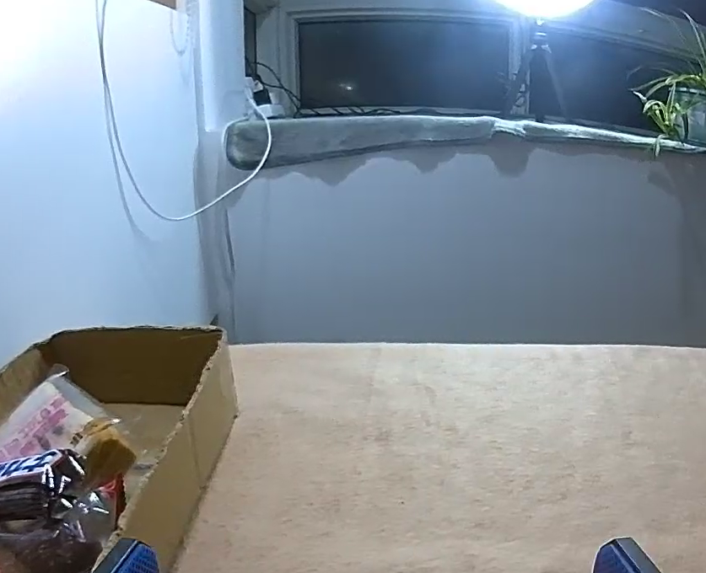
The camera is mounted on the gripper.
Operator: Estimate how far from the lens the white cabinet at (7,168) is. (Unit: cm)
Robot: About 34.6 cm
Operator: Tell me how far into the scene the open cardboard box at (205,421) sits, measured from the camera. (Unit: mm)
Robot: About 271 mm
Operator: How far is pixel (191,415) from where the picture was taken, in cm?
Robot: About 24.8 cm
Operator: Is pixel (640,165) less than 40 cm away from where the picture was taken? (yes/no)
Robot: No
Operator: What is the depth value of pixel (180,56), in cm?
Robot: About 63.4 cm
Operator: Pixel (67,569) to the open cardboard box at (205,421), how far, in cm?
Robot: About 11.5 cm
